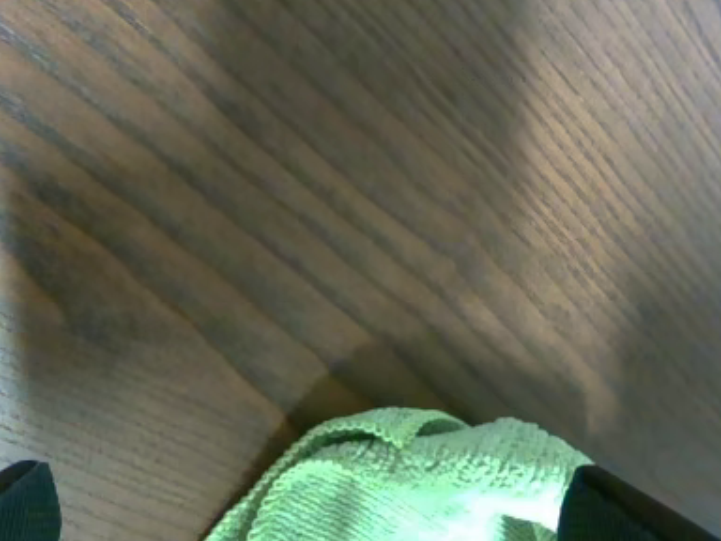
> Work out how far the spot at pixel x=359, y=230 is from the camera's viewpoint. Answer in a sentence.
The distance from the camera to the spot at pixel x=359, y=230 is 174 mm.
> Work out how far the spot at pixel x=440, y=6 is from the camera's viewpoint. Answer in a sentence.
The distance from the camera to the spot at pixel x=440, y=6 is 175 mm.
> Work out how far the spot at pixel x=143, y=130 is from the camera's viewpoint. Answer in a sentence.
The distance from the camera to the spot at pixel x=143, y=130 is 140 mm.
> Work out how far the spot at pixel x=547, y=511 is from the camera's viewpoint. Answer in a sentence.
The distance from the camera to the spot at pixel x=547, y=511 is 154 mm.
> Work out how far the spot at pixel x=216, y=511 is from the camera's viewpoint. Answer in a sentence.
The distance from the camera to the spot at pixel x=216, y=511 is 166 mm.
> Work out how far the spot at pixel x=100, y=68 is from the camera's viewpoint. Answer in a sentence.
The distance from the camera to the spot at pixel x=100, y=68 is 133 mm.
